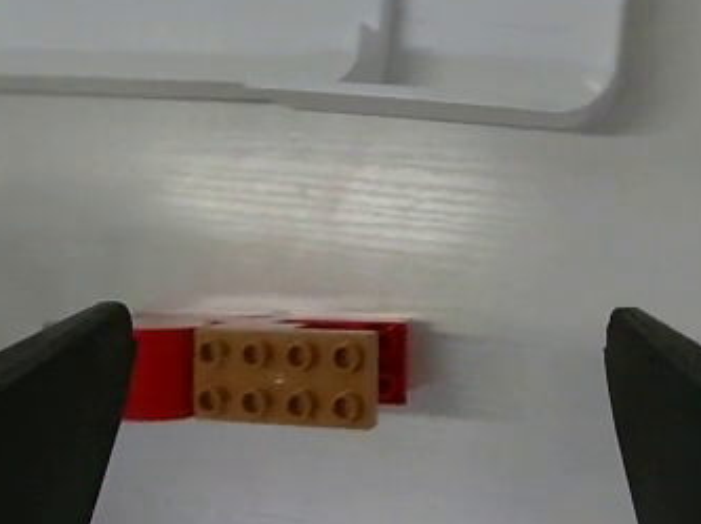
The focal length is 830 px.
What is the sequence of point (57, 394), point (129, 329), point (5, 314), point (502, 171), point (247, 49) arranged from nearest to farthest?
point (57, 394)
point (129, 329)
point (502, 171)
point (247, 49)
point (5, 314)

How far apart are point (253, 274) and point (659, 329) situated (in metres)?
0.24

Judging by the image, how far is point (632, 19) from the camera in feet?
1.00

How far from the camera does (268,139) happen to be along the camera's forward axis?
35.1cm

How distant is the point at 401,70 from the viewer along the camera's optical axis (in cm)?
33.0

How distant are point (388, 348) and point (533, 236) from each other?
0.07 m

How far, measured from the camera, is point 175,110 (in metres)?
0.36

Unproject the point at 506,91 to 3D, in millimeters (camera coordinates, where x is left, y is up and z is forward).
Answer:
(-61, 67, 317)

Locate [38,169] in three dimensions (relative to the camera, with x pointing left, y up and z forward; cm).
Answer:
(14.4, 4.3, 38.8)

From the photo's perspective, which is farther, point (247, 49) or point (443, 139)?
point (247, 49)

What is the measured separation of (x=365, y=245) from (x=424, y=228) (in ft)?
0.08

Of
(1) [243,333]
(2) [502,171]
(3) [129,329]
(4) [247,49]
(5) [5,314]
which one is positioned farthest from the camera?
(5) [5,314]

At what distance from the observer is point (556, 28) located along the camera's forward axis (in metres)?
0.31

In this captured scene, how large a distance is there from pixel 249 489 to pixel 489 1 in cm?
22.4

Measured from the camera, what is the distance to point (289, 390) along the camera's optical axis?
27.8cm

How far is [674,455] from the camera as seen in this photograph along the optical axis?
11.0 cm

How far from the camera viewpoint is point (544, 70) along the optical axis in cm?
31.3

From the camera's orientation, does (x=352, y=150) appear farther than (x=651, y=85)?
Yes

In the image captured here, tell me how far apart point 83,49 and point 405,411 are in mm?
216

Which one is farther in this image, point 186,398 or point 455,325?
point 455,325

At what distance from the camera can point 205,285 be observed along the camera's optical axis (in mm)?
362

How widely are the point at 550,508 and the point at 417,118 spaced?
0.525 feet

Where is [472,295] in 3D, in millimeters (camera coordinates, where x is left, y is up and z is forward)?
(-48, -13, 325)
